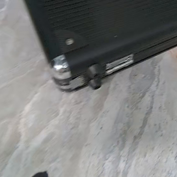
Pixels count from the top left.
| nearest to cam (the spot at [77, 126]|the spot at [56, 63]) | spot at [56, 63] |
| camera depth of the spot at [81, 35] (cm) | 21.3 |
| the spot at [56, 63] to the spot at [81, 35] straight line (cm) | 3.6 |
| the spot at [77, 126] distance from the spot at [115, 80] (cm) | 6.7 |
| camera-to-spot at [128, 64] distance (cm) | 23.9 |
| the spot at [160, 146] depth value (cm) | 23.6 |
